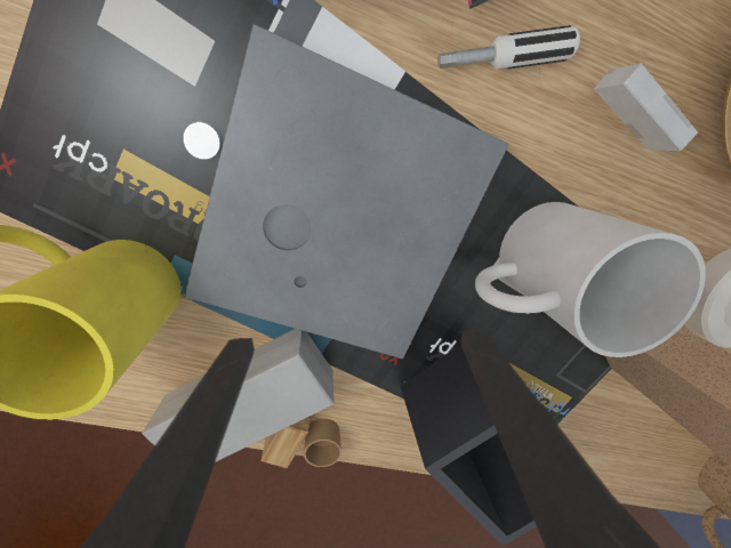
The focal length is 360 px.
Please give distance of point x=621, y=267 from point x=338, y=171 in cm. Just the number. 21
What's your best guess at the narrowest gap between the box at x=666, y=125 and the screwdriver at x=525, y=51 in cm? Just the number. 3
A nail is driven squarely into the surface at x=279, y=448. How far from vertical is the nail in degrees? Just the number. 0
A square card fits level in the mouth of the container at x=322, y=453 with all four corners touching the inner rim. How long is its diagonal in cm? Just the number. 3
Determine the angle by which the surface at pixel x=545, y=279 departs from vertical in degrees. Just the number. 0
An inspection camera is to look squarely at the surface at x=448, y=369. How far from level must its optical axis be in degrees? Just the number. 0
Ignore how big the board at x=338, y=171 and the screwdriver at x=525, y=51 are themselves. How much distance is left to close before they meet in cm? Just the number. 2
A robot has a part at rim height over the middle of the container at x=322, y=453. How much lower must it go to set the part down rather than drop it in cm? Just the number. 2
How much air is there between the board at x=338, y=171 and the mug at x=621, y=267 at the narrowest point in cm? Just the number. 2
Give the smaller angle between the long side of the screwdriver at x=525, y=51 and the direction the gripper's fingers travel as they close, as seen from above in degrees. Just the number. 7
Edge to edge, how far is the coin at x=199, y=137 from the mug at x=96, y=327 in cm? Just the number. 7
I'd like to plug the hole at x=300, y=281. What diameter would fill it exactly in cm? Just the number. 1
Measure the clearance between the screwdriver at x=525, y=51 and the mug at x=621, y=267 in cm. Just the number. 9
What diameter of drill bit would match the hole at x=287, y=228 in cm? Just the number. 3
